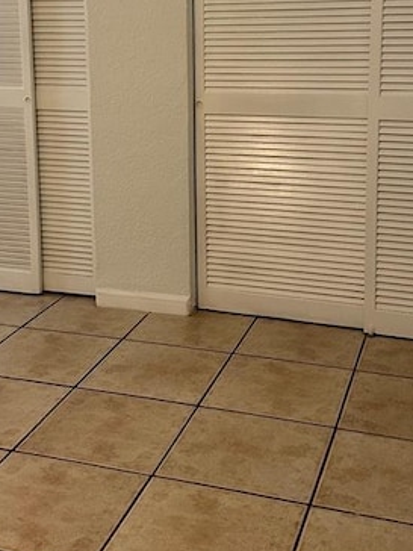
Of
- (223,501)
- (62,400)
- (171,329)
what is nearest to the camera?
(223,501)

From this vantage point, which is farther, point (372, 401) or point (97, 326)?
point (97, 326)

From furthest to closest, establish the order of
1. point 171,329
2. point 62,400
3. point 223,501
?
point 171,329 > point 62,400 > point 223,501

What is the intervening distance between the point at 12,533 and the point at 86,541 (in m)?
0.20

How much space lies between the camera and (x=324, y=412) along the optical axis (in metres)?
3.05

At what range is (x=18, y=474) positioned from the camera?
2.67m

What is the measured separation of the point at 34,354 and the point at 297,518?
1.38 metres

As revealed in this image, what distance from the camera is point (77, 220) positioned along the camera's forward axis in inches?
156

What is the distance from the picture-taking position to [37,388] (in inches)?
126

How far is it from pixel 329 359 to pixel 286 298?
413 millimetres

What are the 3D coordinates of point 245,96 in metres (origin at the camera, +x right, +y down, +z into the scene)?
(0.16, -0.73, 3.57)

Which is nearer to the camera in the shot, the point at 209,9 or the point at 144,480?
the point at 144,480

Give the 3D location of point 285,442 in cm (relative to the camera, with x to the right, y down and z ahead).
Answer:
(24, 51, 287)

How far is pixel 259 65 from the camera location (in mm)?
3513

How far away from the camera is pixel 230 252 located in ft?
12.5

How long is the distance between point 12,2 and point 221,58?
0.97 metres

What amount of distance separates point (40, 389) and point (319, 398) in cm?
98

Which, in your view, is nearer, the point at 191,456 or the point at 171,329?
the point at 191,456

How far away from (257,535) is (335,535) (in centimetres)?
20

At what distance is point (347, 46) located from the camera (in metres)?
3.38

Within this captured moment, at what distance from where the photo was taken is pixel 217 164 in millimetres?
3697

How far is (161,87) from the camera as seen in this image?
360 centimetres

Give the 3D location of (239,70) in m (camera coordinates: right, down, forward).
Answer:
(0.14, -0.83, 3.54)
